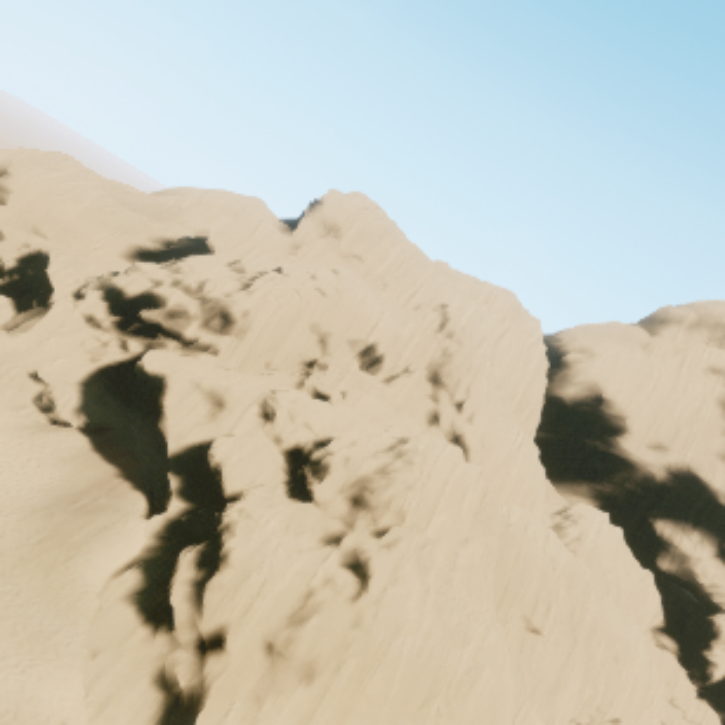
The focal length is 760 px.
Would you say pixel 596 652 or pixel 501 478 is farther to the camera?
pixel 501 478

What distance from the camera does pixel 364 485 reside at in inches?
1625

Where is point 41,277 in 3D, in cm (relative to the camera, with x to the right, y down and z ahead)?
(-2624, -706, 6084)

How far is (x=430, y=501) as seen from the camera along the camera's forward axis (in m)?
40.1

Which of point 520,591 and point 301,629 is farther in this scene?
point 520,591

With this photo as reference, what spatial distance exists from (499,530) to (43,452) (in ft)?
91.4

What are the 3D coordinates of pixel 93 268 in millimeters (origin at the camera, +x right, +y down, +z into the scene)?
(-23109, -8233, 63940)

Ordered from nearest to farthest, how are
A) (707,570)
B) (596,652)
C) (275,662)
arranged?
(275,662) → (596,652) → (707,570)

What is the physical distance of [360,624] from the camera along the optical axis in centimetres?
3259

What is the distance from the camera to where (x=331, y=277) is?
59.5 meters

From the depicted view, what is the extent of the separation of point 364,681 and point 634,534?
5088 cm

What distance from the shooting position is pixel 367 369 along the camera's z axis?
60981 mm

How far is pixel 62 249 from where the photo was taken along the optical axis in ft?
207

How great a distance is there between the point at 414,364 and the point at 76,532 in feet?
104

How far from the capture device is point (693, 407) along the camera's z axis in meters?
77.6

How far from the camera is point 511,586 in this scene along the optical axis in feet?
152

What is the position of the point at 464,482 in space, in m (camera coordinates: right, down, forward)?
(6.10, 7.09, 46.41)

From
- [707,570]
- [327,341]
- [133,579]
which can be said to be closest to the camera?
[133,579]

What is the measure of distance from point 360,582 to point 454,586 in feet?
17.5

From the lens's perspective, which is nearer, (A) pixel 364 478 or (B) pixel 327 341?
(A) pixel 364 478

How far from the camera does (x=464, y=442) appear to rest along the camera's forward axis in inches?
2336

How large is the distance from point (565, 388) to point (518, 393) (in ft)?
21.2

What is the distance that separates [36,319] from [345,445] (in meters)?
27.7
